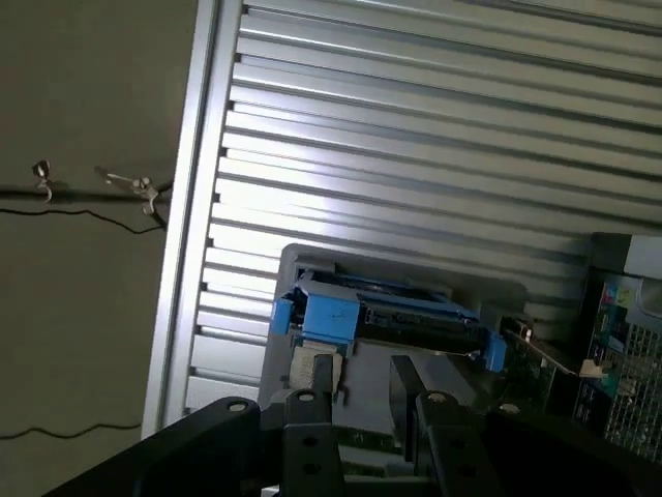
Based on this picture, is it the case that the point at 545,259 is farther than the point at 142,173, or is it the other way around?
the point at 142,173

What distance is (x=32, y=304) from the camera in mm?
1246

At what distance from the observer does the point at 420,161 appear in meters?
0.352

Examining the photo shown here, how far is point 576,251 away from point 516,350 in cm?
11.3

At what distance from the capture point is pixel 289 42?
34.8cm

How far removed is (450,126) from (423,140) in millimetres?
26

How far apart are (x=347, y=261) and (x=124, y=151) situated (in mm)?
1089

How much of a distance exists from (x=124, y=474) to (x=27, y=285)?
1474mm

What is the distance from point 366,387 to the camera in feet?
1.192

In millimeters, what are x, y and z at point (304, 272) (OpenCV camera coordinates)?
(-20, 15, 307)

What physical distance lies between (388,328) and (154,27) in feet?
4.278

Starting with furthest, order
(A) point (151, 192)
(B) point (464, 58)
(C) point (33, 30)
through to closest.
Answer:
(C) point (33, 30), (A) point (151, 192), (B) point (464, 58)

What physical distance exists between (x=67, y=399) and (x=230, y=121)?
1.308m

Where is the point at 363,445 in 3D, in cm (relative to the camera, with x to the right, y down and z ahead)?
(2.9, 16.7, 35.2)

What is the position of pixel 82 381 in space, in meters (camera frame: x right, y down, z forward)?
(-0.776, 0.401, 1.258)

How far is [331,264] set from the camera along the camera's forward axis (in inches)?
13.14

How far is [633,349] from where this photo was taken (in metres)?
0.299

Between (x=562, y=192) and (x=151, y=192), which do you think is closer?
(x=562, y=192)

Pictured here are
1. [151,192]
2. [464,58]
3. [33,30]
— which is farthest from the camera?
[33,30]

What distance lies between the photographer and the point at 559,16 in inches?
13.35

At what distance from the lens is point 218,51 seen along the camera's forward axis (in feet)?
1.151

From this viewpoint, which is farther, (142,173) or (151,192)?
(142,173)

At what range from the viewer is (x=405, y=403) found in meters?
0.116
